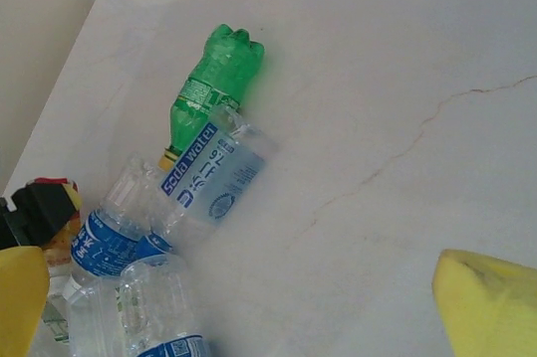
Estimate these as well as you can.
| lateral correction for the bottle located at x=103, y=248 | left |
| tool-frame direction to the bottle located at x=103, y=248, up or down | down |
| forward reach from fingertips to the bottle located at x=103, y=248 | 20.9 centimetres |
